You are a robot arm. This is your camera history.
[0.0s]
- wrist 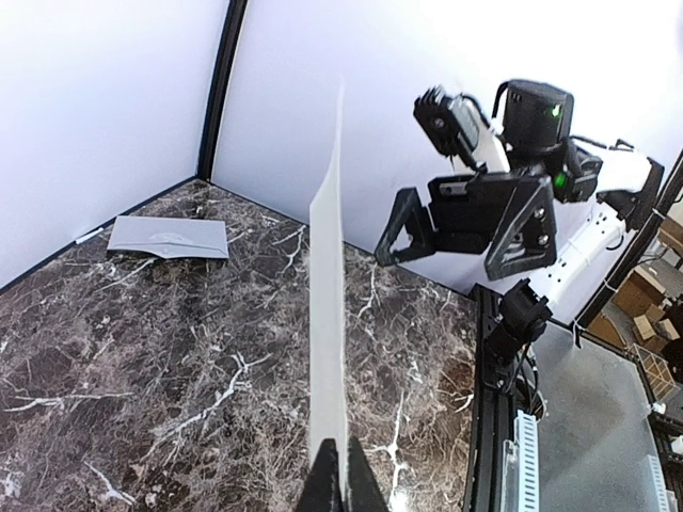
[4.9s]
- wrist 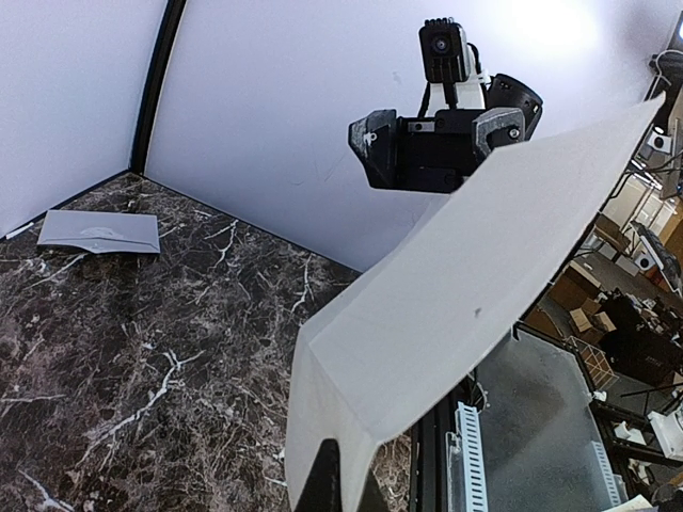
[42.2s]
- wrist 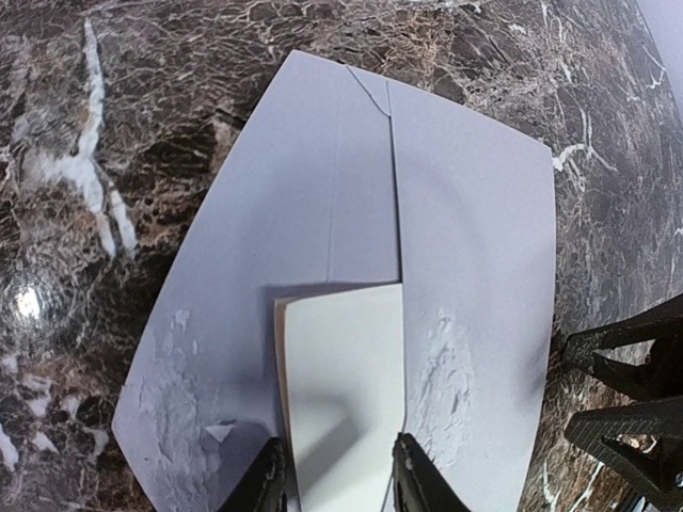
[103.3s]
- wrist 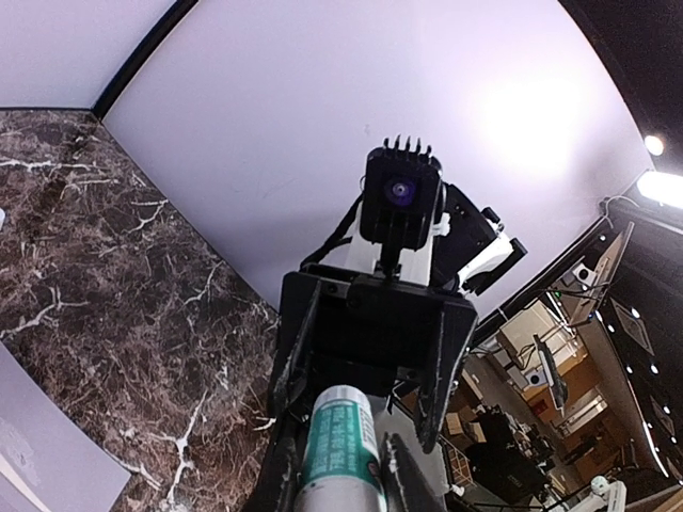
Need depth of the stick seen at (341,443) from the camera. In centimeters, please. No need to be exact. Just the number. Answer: 9
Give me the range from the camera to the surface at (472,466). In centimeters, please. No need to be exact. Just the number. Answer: 289
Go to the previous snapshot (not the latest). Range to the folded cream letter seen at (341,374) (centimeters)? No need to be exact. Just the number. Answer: 10
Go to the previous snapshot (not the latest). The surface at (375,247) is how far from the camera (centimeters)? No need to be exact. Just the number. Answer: 11
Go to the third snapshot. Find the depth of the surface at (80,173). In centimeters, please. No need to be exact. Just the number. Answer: 8
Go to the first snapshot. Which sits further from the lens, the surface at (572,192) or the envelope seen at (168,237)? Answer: envelope seen at (168,237)
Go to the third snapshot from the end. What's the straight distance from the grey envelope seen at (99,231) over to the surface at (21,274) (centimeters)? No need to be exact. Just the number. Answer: 17
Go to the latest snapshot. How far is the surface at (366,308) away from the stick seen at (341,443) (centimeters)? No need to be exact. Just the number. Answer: 11
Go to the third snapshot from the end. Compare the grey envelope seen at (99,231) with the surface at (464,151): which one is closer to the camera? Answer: surface at (464,151)
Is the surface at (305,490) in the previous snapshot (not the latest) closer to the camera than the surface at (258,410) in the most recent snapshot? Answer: Yes.
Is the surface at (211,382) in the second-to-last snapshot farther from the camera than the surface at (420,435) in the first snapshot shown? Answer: No.
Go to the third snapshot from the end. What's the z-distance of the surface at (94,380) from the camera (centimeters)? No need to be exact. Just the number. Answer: 35
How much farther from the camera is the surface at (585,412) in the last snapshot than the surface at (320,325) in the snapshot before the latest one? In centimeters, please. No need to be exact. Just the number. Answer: 424
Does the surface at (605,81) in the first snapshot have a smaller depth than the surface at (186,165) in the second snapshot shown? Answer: Yes.
